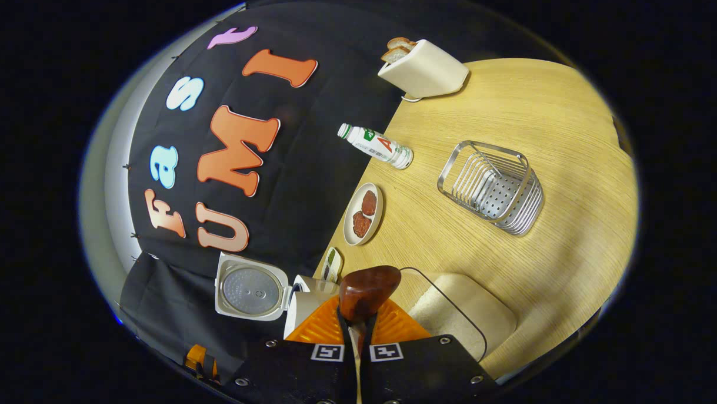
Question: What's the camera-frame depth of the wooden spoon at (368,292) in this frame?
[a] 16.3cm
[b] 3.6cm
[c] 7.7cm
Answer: c

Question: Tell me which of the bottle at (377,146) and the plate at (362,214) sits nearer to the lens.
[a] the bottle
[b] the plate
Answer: a

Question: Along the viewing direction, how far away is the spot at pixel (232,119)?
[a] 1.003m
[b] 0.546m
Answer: b

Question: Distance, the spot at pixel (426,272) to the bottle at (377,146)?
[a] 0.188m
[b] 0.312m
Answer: b

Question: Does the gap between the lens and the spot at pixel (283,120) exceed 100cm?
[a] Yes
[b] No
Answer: b

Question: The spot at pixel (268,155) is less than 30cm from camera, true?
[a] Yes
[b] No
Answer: b

